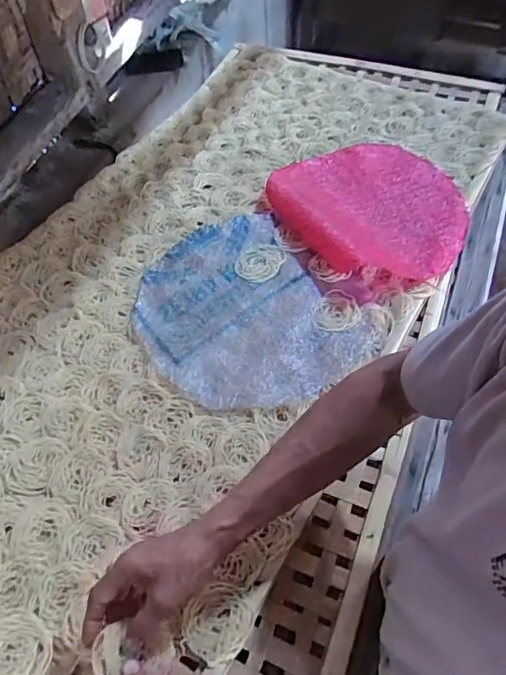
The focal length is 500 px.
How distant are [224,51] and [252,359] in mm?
950

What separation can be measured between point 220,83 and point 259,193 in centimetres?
30.8

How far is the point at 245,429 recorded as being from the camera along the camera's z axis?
638 millimetres

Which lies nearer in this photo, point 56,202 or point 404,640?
point 404,640

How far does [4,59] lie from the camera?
896 millimetres

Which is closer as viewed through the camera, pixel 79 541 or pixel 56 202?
pixel 79 541

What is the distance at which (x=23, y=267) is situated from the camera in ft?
2.60

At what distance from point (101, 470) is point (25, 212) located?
0.60 meters

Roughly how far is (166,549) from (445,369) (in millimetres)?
292

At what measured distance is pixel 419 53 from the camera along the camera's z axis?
1.72m

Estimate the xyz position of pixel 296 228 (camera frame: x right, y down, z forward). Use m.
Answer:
(0.068, -0.171, 0.791)

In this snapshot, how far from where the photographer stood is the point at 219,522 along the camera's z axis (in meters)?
0.46

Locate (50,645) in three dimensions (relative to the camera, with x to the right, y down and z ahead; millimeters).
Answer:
(-209, 317, 517)

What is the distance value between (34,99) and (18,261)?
0.38 m

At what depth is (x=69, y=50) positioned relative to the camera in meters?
0.94

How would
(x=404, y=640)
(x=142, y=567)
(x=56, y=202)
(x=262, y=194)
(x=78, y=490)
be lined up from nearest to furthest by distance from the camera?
(x=404, y=640)
(x=142, y=567)
(x=78, y=490)
(x=262, y=194)
(x=56, y=202)

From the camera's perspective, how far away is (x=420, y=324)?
0.73 m

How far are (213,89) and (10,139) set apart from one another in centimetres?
39.7

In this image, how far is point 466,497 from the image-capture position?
334 mm

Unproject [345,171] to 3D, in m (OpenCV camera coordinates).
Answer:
(0.157, -0.281, 0.854)

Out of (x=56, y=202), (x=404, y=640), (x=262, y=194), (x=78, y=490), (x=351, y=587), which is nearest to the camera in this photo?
(x=404, y=640)

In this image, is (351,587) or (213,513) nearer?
(213,513)

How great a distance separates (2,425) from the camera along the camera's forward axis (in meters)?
0.65
